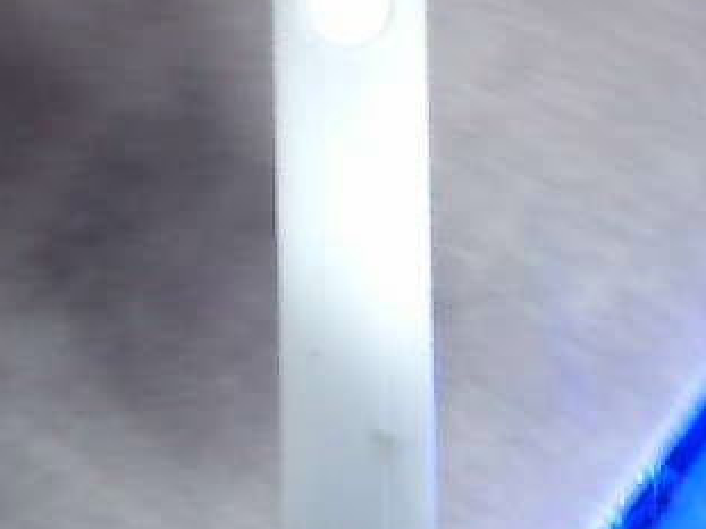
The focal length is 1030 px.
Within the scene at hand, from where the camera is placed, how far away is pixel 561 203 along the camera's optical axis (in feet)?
0.787

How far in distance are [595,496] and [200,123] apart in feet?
0.409

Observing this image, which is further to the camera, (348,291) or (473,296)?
(473,296)

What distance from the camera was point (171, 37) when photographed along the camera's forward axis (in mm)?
244

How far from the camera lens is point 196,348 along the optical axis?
0.774 feet

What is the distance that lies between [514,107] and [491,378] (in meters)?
0.062

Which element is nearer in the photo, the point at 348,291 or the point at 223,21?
the point at 348,291

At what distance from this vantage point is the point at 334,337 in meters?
0.113

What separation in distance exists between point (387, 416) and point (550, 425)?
131 millimetres

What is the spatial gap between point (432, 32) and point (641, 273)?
7.3cm

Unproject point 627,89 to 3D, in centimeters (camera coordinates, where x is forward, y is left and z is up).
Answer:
(24.3, -6.3, 4.0)

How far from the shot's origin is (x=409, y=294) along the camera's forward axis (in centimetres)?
11.4

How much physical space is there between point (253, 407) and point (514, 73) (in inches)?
3.84

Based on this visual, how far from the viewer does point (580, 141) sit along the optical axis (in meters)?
0.242

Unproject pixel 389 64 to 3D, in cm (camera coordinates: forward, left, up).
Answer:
(11.6, -0.4, 2.2)

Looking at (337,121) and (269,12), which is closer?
(337,121)

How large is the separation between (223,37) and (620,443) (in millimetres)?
131

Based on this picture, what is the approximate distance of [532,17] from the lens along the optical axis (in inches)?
9.64

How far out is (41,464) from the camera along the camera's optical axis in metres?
0.233

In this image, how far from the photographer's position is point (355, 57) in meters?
0.116

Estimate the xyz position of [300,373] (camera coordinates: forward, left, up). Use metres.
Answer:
(0.113, 0.006, -0.012)
